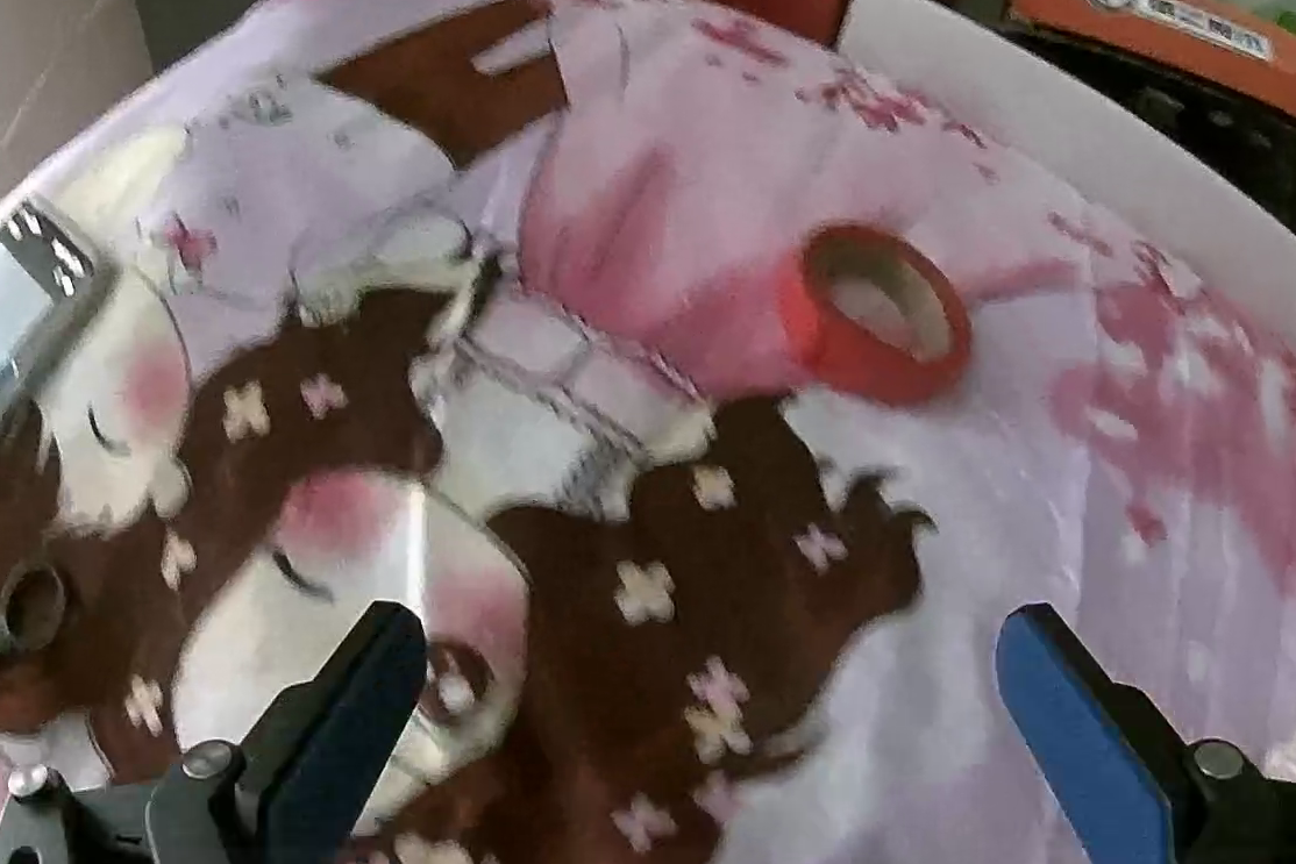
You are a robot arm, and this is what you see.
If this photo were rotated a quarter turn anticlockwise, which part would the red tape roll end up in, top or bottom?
top

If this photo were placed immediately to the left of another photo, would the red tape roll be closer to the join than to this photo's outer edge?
yes

